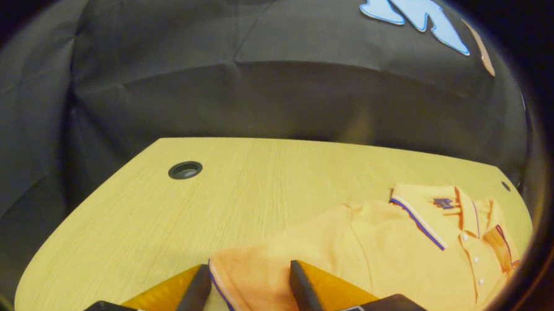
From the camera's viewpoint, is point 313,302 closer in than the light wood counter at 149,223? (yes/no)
Yes
